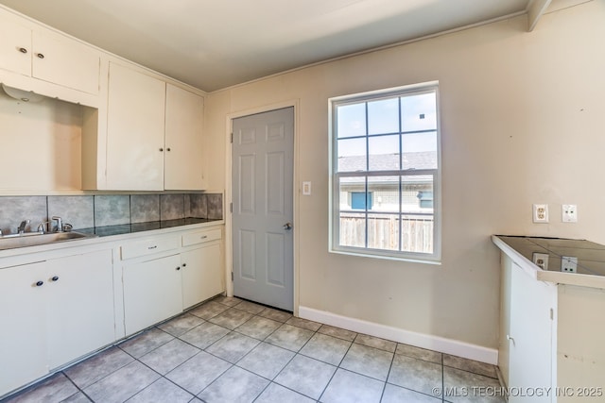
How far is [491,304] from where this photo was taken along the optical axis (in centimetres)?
174

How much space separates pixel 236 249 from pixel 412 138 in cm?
215

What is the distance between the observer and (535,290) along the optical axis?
108cm

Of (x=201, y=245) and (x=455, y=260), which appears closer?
(x=455, y=260)

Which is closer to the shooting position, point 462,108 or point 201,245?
point 462,108

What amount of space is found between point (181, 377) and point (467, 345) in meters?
2.00

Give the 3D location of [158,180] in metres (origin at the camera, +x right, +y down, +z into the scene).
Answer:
(-1.48, -0.21, 2.54)

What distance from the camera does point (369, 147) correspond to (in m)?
2.18

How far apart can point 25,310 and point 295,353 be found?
5.82 feet

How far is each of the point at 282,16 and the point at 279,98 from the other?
2.78ft

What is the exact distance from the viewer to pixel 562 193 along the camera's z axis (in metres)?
1.57

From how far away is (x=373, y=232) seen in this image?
7.10 feet

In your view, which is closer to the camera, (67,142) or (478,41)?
(478,41)

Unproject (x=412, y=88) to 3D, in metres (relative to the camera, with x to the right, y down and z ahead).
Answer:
(0.89, -0.91, 1.99)

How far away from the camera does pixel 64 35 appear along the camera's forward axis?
6.16 feet

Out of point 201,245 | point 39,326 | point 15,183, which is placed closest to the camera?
point 39,326

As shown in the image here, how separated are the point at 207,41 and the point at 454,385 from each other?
302 centimetres

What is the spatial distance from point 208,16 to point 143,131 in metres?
1.28

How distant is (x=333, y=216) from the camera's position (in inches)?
91.3

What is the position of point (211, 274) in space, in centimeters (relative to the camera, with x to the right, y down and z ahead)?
(-103, 82, 278)

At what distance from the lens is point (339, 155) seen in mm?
2314

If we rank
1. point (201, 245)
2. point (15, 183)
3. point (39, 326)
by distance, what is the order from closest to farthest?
1. point (39, 326)
2. point (15, 183)
3. point (201, 245)

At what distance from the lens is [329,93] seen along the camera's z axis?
226 centimetres
